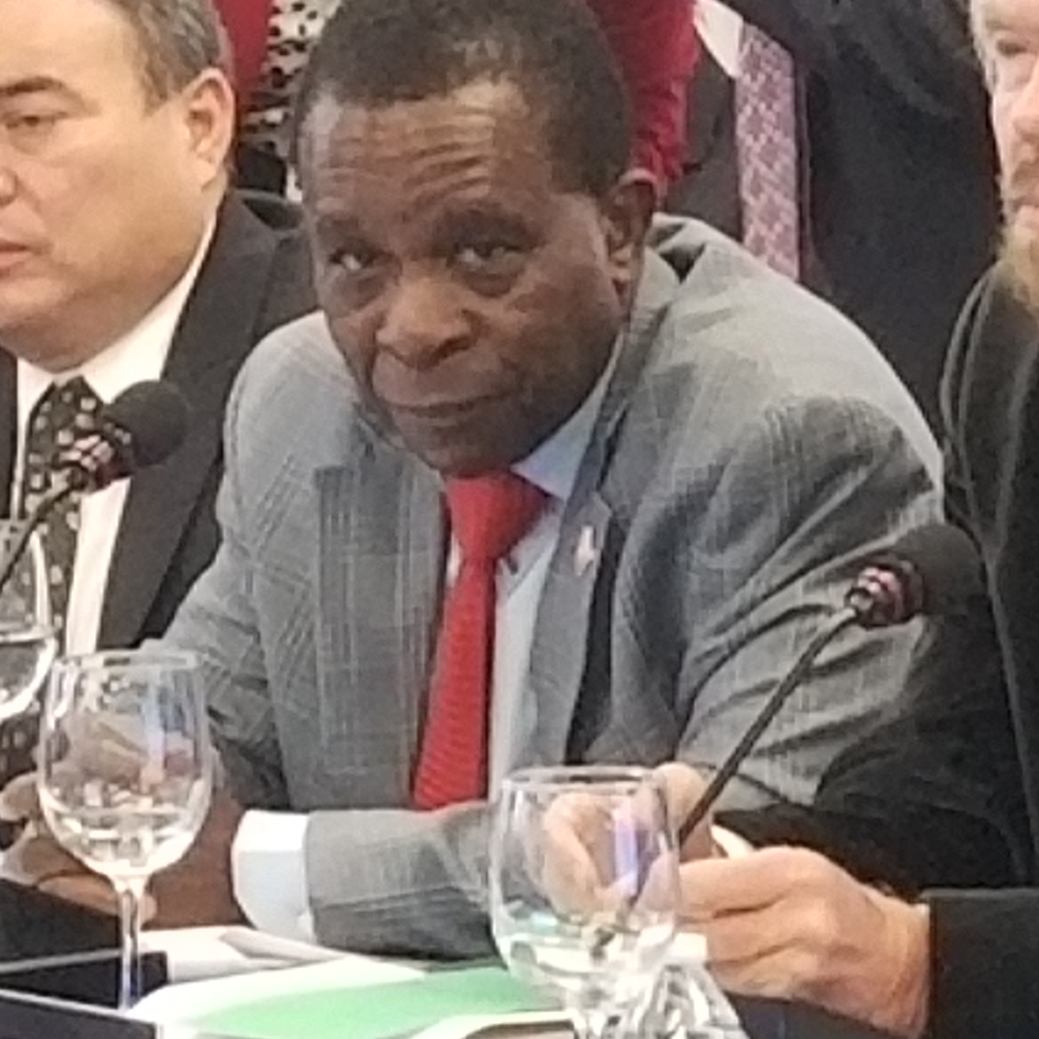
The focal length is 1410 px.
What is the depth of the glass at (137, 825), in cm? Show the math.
Edge pixels: (126, 651), (126, 1011)
Real size ≈ 17.2 cm
Apparent size = 1011 - 651 = 360 px
Distance from the camera = focal length × real size / apparent size = 1410 × 17.2 / 360 = 67.4 cm
